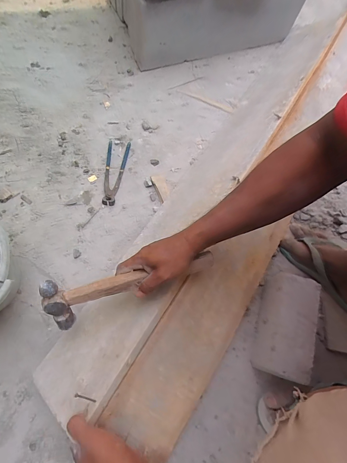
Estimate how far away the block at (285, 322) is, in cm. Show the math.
Endpoints: (300, 276), (278, 377)
Actual span ≈ 21.5 cm
Span in the image = √((300 - 278)² + (377 - 276)²) = 103 px
Focal length ≈ 260 px
Depth = focal length · actual span / span in the image = 260 · 21.5 / 103 = 54.3 cm
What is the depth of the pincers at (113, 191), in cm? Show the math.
Endpoints: (112, 141), (102, 204)
Actual span ≈ 18.1 cm
Span in the image = √((112 - 102)² + (204 - 141)²) = 64 px
Depth = focal length · actual span / span in the image = 260 · 18.1 / 64 = 73.5 cm
